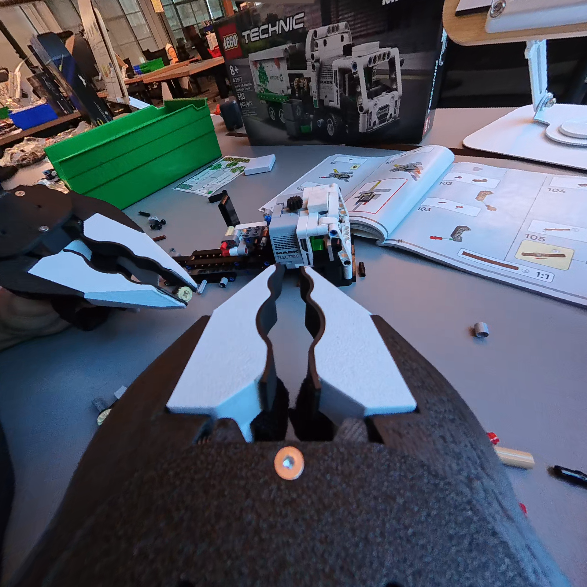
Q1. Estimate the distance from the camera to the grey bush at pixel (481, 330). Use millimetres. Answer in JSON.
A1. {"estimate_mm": 166}

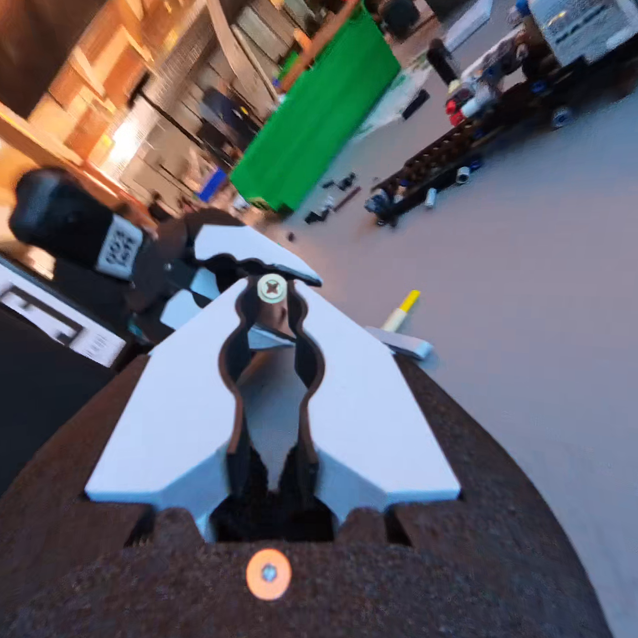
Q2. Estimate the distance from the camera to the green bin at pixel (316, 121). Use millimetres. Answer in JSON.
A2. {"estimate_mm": 543}

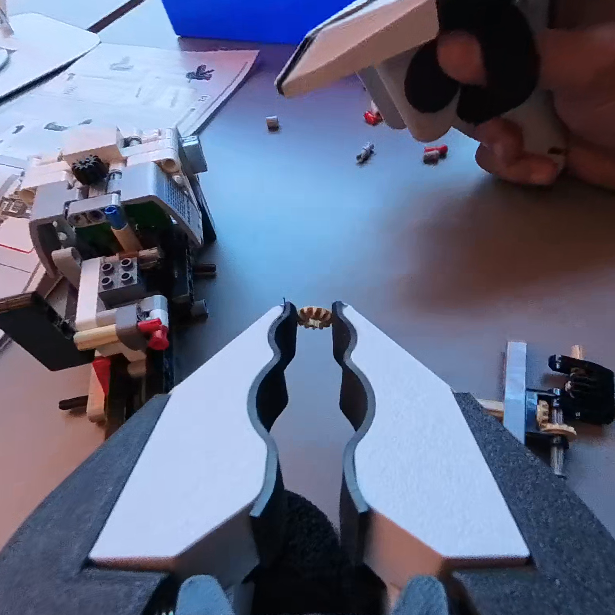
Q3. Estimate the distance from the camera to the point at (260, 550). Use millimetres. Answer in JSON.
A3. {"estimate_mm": 68}

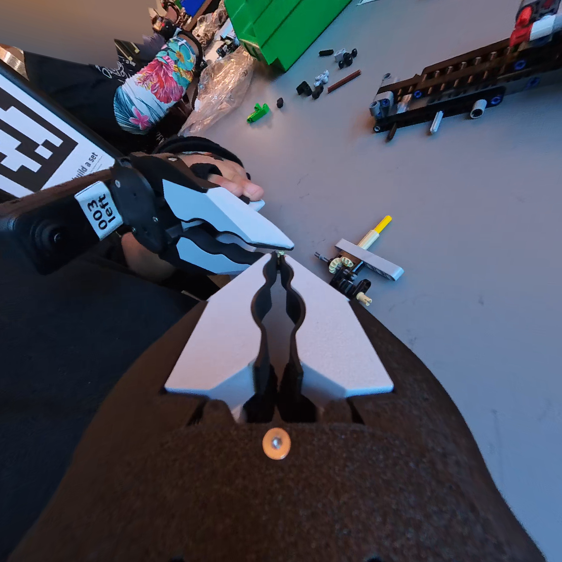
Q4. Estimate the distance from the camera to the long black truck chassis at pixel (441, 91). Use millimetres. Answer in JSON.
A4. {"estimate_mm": 182}

